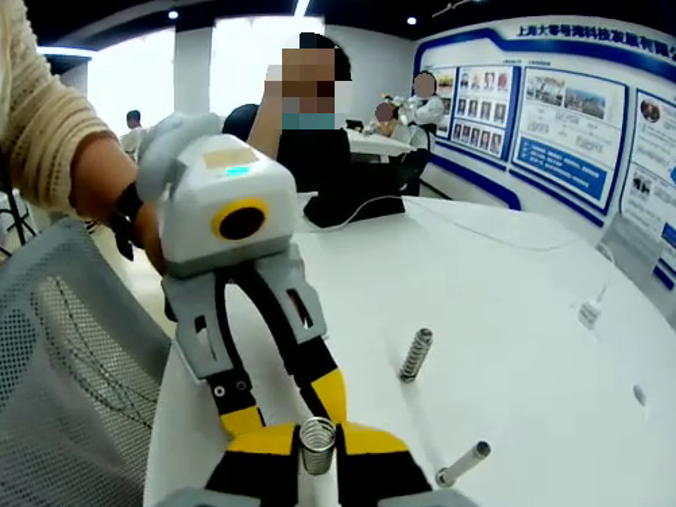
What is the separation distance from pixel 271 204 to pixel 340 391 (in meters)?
0.108

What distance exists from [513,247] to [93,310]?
0.707 m

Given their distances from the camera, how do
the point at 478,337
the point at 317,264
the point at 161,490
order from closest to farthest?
the point at 161,490, the point at 478,337, the point at 317,264

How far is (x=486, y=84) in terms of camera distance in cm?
245.5

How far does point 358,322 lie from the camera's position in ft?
0.971

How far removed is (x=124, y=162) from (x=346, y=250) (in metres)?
0.327

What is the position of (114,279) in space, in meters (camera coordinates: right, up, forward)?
(-0.197, -0.017, 0.194)

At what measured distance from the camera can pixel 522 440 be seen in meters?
0.172

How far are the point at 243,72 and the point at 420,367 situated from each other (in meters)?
4.614

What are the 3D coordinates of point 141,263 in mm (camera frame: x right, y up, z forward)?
(-1532, -33, 1841)

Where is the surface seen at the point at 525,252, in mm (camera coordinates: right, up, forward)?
(413, 15, 530)

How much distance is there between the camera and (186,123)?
11.7 cm

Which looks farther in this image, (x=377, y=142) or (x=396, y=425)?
(x=377, y=142)

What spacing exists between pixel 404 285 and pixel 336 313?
0.112 m

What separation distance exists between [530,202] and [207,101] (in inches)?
173.94

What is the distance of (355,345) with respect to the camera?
10.50 inches

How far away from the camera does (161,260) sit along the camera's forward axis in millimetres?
162

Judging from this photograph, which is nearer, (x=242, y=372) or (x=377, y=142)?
(x=242, y=372)

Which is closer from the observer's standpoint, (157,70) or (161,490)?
(161,490)

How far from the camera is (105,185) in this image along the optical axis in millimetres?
184

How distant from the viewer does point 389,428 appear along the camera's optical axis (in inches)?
7.43

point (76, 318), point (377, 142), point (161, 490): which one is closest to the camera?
point (161, 490)

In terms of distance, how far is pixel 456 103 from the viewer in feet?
10.049
